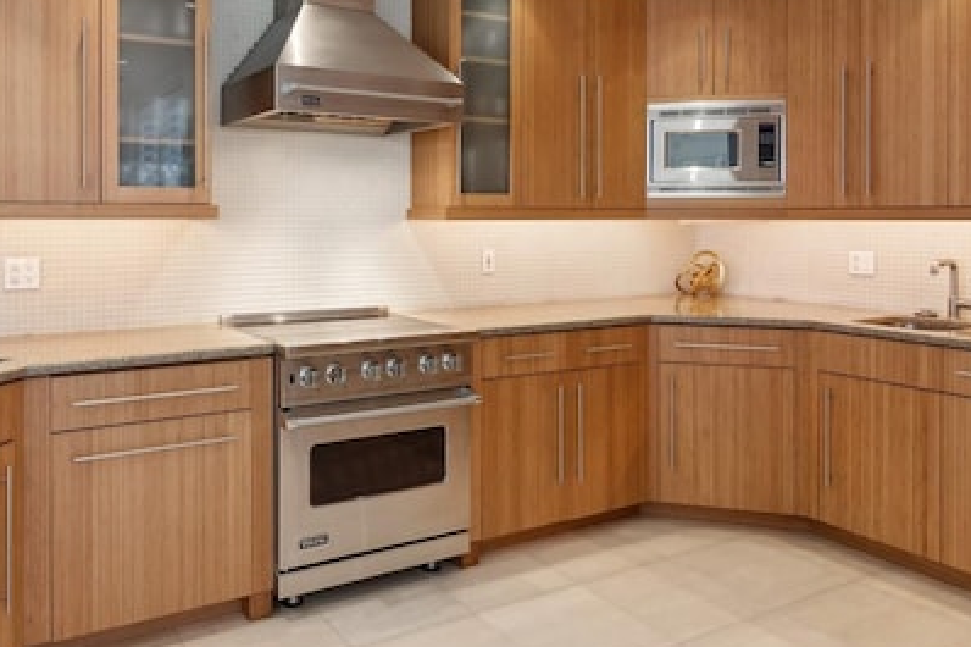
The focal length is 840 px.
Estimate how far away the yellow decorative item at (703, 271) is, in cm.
433.6
